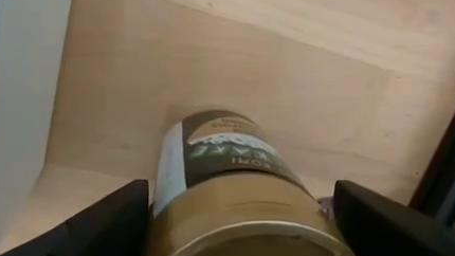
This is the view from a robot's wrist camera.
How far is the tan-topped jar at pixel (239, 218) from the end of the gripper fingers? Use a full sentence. From the end effector fingertips to the tan-topped jar at pixel (239, 218) it is 3.9 centimeters.
